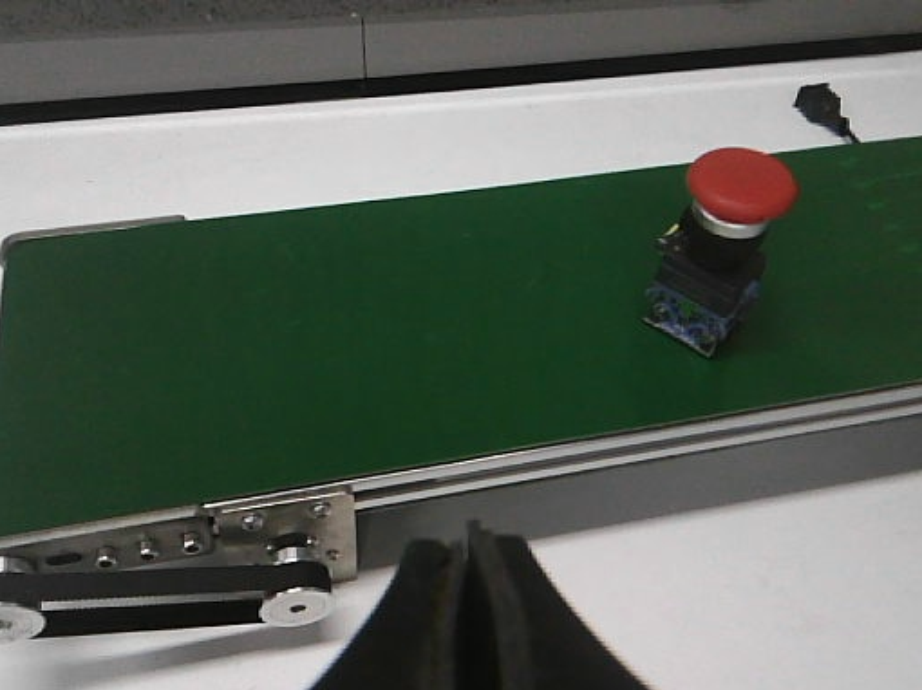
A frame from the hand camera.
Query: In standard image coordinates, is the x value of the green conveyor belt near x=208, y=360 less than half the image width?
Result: yes
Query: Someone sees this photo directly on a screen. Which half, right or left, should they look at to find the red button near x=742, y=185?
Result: right
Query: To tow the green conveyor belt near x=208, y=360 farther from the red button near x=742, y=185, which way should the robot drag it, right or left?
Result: left
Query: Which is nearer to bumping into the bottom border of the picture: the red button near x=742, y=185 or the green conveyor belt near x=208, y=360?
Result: the green conveyor belt
